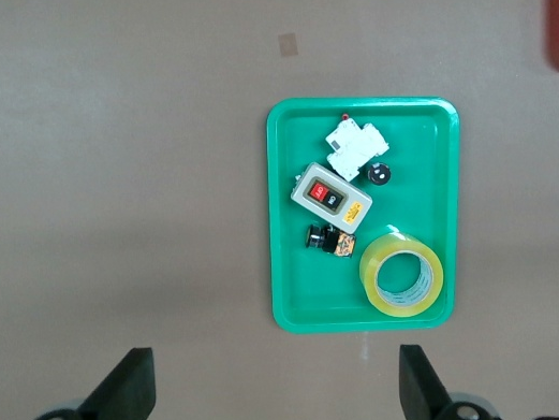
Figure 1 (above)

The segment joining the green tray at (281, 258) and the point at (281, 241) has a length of 0.02 m.
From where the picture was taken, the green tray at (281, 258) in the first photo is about 0.58 m away.
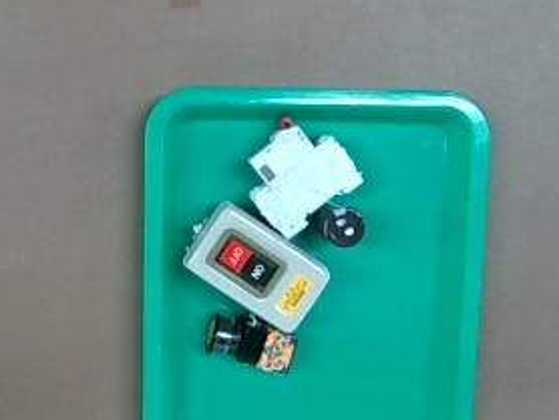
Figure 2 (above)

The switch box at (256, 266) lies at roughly 0.57 m from the camera.
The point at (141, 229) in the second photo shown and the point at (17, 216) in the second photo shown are 0.10 m apart.
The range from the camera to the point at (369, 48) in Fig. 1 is 0.56 m.
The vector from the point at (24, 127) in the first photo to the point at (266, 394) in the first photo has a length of 0.53 m.
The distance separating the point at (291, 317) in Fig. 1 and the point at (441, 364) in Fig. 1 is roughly 0.25 m.
